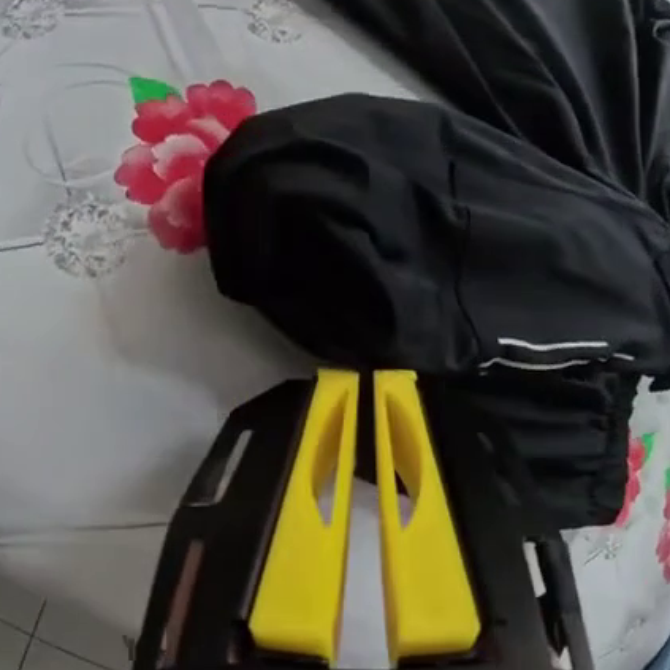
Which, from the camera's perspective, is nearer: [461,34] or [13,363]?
[13,363]

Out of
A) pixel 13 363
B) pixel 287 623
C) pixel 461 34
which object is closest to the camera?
pixel 287 623

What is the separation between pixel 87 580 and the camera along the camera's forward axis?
130mm

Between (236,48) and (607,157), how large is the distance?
222 mm

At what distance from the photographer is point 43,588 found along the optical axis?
0.409 feet

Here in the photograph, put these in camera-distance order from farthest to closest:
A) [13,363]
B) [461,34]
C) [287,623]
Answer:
1. [461,34]
2. [13,363]
3. [287,623]

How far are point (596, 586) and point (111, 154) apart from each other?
0.357 metres

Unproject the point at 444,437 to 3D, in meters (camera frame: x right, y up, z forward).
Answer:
(0.024, -0.022, 0.093)

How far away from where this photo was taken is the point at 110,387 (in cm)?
13.9

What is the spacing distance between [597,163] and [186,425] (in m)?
0.266

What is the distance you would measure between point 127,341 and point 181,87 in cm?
9.8

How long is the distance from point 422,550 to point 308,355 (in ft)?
0.344

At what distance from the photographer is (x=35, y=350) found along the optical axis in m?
0.130

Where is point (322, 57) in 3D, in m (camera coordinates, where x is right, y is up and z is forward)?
(-0.007, 0.123, 0.177)

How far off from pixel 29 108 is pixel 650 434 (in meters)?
0.398

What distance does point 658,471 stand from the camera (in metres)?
0.271

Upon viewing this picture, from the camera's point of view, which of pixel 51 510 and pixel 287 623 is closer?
pixel 287 623

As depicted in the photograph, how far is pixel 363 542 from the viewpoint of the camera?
0.559 feet

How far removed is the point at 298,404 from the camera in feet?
0.345

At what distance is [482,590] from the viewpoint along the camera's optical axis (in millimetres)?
62

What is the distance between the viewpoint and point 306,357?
0.548 feet

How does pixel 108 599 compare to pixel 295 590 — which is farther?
pixel 108 599

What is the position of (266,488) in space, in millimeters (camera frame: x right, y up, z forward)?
(-14, -29, 82)
